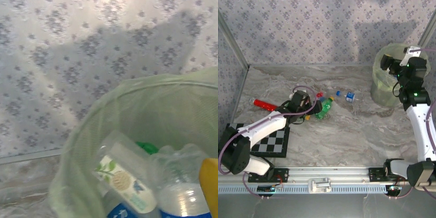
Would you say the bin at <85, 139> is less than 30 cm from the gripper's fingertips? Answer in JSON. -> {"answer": true}
